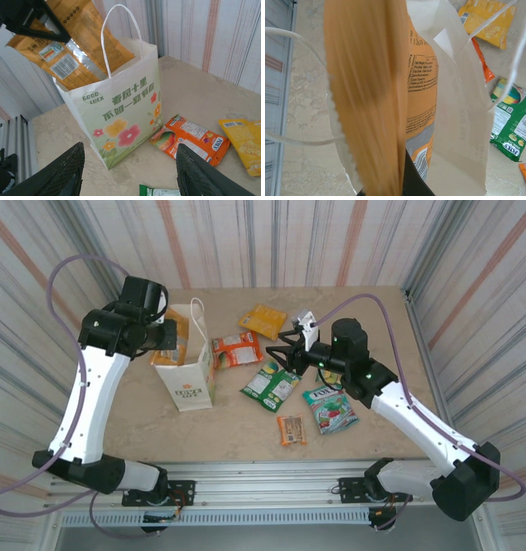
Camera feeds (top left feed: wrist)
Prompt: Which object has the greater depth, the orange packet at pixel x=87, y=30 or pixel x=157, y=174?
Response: Pixel x=157, y=174.

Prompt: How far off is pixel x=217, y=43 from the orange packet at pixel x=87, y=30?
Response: Approx. 49.5 centimetres.

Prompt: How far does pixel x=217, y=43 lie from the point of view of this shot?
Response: Approx. 57.3 centimetres.

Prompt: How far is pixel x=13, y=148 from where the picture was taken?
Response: Approx. 54.3 centimetres.

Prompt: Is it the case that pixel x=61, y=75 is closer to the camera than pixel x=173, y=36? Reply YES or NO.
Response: YES.

